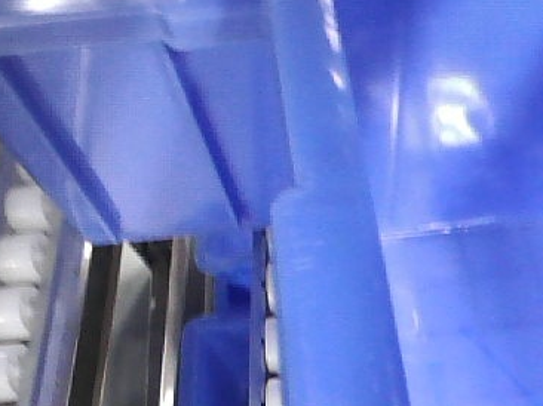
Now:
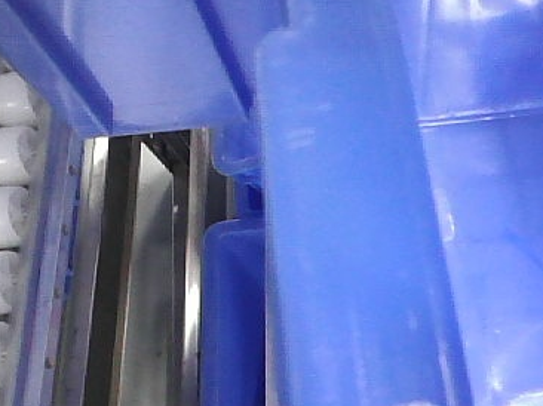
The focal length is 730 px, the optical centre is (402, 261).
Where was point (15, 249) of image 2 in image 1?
[24, 343]
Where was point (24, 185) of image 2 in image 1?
[35, 286]
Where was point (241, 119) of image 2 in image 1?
[233, 228]
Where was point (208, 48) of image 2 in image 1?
[210, 171]
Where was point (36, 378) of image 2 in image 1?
out of view
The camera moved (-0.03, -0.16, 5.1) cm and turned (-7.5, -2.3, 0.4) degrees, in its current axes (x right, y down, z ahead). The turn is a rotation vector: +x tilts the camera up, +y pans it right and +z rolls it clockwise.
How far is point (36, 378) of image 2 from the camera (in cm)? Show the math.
Same point in image 1: out of view, so can't triangulate
Estimated depth ≈ 35.1 cm
